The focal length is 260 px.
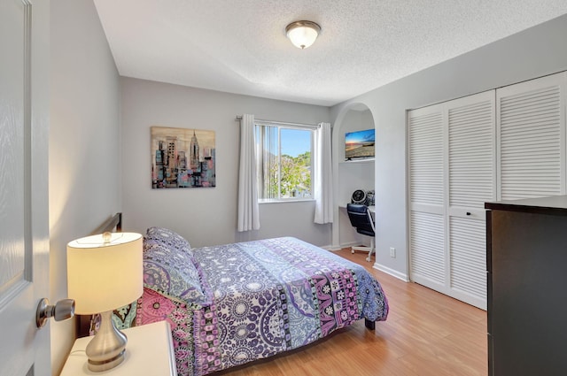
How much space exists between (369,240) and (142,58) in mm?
4430

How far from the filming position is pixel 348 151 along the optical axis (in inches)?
181

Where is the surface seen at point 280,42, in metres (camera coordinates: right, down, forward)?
(-0.03, -1.32, 2.35)

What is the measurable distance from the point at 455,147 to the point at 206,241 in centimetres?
322

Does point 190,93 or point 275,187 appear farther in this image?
point 275,187

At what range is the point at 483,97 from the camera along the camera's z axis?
2484 mm

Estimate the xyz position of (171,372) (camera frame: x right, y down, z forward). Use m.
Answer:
(-0.44, 0.73, 1.01)

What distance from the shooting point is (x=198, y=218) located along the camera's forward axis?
138 inches

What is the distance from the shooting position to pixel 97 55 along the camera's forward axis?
1.90 m

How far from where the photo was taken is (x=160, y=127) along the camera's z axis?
3279mm

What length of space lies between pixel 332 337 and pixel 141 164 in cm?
288

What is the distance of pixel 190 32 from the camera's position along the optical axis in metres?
2.17

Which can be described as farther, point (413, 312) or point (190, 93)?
point (190, 93)

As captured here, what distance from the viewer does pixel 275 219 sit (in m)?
4.07

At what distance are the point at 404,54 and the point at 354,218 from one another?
2380 mm

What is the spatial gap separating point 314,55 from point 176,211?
2.51 metres

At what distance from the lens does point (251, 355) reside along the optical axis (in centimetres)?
169

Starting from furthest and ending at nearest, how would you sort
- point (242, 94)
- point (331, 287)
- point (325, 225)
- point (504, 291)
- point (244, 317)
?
point (325, 225) > point (242, 94) > point (331, 287) > point (244, 317) > point (504, 291)

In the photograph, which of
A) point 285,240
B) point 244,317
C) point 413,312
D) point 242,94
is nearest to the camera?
point 244,317

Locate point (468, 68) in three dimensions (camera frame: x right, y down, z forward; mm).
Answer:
(1831, -1185, 2557)

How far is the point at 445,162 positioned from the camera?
9.23ft

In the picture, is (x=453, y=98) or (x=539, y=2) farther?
(x=453, y=98)

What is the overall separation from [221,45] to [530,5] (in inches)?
94.6
